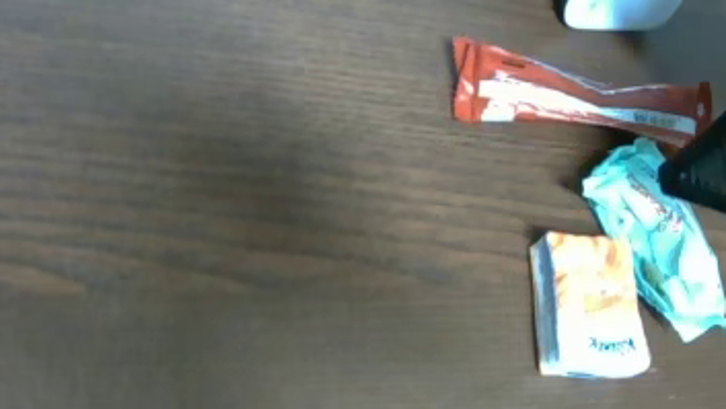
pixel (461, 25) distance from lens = 43.2 centimeters
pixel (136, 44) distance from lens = 38.1 centimeters
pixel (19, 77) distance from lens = 36.0 centimeters
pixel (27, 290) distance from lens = 31.4 centimeters
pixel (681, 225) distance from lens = 34.6 centimeters
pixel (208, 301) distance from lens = 32.6 centimeters
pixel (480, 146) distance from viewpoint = 39.3 centimeters
